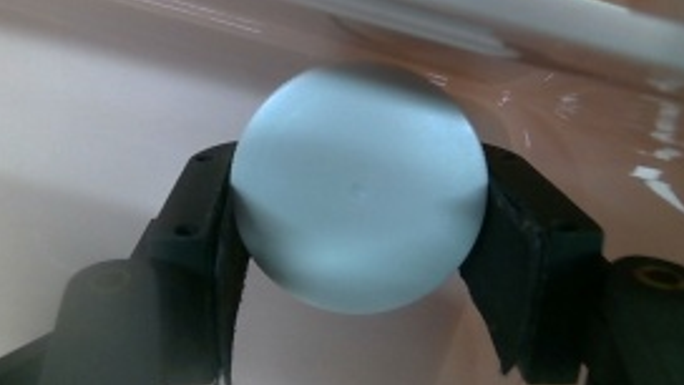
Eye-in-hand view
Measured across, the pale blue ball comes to 40 millimeters.
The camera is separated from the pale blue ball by 84 millimeters.
